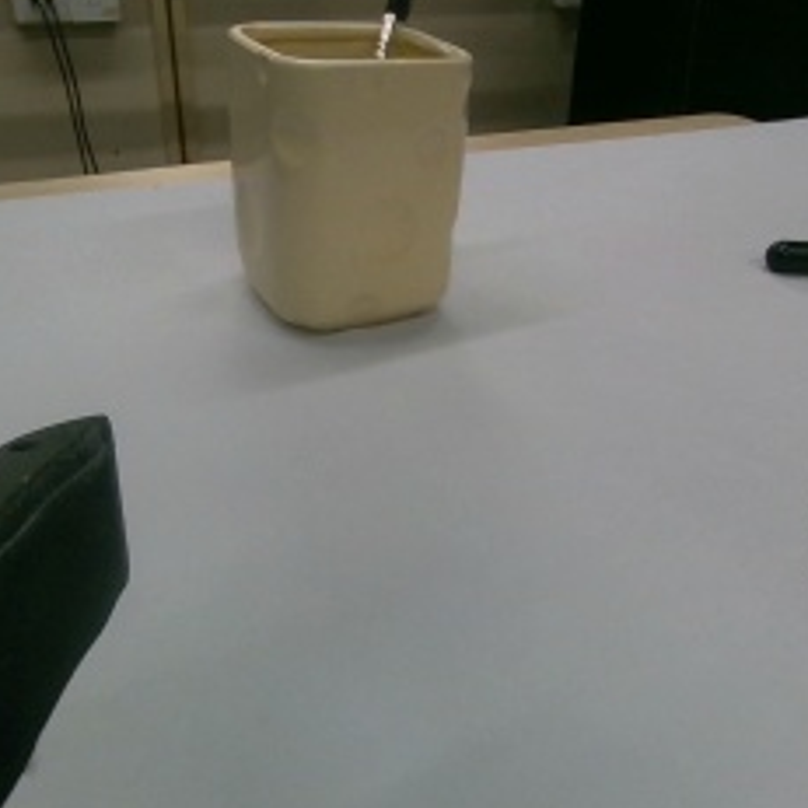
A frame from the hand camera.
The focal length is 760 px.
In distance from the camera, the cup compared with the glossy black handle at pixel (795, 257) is closer.
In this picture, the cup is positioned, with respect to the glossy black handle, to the left.
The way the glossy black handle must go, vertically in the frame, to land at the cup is up.
